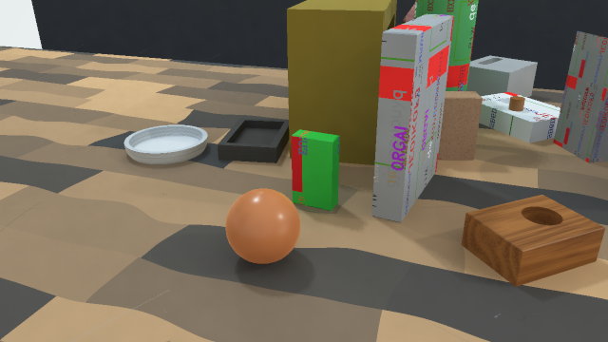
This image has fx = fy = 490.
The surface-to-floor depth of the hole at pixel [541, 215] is 1 centimeter.
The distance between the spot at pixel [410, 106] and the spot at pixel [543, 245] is 11 centimeters.
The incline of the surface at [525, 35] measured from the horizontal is 90°.
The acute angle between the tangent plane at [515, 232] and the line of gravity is 90°.
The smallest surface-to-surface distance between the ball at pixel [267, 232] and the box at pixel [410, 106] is 6 centimeters.
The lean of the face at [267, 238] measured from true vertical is 11°.
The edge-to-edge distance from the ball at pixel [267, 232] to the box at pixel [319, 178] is 5 centimeters.
